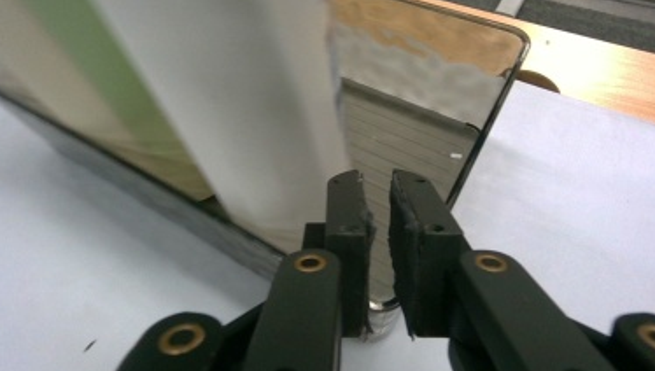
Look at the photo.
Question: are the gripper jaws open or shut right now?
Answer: Nearly closed, small gap

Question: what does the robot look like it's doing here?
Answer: It seems to be reaching for or handling a clear-sided container on a white surface, though the exact task isn't clear.

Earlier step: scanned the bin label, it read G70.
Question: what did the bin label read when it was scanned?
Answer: The bin label read G70.

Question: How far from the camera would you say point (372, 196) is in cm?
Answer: Approximately 22 centimeters.

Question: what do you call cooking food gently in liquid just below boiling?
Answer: Simmering

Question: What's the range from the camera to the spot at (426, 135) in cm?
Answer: I'd say 24 centimeters.

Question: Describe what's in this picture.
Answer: A black two-finger gripper is over a clear or glossy box-like object with a dark rim, with white and green material seen at the left, on a white surface with a wooden edge behind.

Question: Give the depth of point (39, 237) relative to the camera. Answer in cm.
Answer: About 23 centimeters from the camera.

